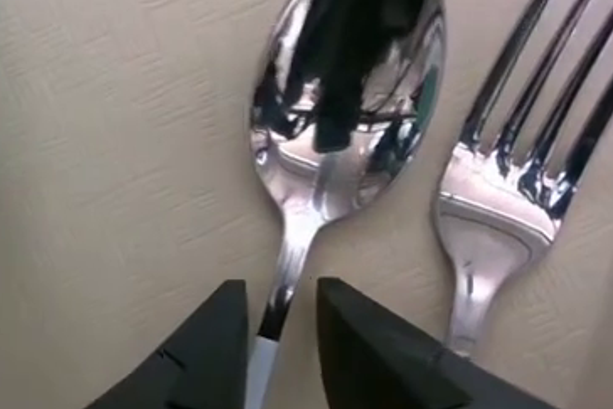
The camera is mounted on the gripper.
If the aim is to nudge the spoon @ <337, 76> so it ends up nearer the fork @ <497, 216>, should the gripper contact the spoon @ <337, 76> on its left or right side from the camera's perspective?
left

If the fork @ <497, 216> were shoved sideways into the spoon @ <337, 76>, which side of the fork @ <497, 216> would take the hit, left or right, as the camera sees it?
left

